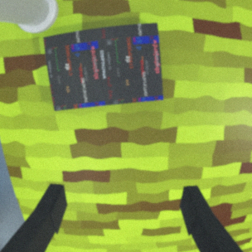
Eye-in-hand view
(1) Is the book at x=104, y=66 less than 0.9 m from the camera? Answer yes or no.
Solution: Yes.
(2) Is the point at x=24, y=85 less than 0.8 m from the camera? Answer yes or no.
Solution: Yes.
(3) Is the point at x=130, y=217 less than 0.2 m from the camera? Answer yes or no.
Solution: No.
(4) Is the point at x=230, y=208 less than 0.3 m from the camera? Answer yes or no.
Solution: No.
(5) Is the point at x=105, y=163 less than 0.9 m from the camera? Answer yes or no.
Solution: Yes.
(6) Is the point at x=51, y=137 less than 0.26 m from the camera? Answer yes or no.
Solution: No.
